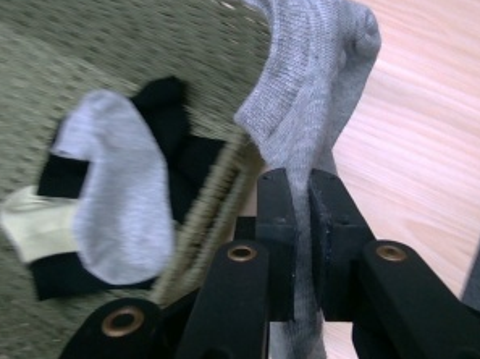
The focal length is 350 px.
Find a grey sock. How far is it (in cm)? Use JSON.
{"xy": [123, 228], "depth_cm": 25.0}
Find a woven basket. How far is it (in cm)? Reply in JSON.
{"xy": [29, 42], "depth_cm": 32.2}
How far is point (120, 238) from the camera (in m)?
0.249
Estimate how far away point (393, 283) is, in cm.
6.3
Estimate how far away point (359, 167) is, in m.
0.291
